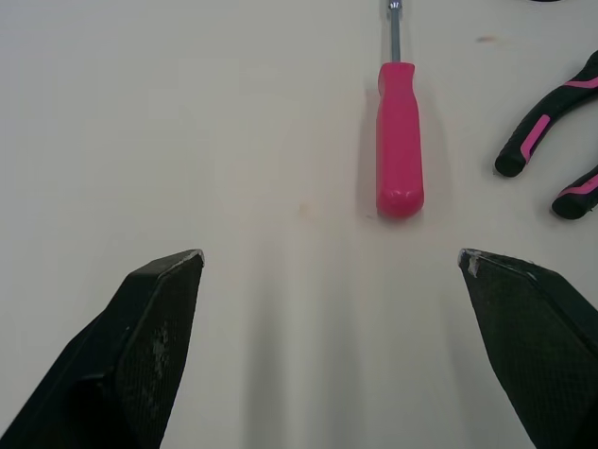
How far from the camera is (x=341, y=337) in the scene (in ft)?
0.495

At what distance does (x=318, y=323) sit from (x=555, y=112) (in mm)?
150

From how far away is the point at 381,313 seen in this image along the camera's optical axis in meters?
0.153

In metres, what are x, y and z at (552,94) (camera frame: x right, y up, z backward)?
(0.126, 0.065, -0.182)

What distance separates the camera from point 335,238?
17.0 cm

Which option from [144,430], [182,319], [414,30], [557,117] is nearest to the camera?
[144,430]

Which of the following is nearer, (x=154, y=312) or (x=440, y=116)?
(x=154, y=312)

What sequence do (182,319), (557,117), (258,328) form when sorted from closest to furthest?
1. (182,319)
2. (258,328)
3. (557,117)

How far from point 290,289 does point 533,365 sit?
103mm

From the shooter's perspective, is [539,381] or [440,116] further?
[440,116]

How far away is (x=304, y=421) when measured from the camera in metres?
0.140

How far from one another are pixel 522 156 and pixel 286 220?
0.369 feet

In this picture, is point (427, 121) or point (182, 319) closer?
point (182, 319)

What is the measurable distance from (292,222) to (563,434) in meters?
0.128

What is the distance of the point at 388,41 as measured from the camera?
8.61 inches

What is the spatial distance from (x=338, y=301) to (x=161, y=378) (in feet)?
0.320

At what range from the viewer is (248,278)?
0.543 feet

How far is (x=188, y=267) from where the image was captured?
87 millimetres

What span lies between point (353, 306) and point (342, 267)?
0.018 metres

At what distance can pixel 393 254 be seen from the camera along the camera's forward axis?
0.163 metres

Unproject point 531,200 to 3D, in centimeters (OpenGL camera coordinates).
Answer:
(10.6, 1.1, -16.6)

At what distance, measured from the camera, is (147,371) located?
0.212 ft

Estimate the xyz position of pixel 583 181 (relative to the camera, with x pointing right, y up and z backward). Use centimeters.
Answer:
(12.5, 1.9, -16.1)
